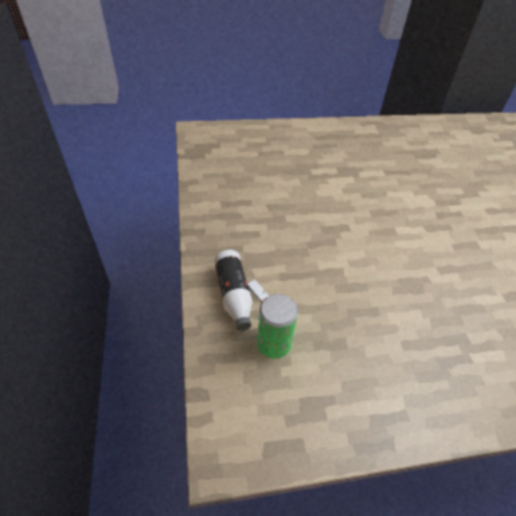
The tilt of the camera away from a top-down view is 40°.
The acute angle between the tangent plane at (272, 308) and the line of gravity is 90°.
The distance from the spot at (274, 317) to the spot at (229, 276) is 6.8 inches.
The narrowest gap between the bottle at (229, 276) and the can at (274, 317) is 0.7 inches.
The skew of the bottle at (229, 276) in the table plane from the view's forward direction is 16°.
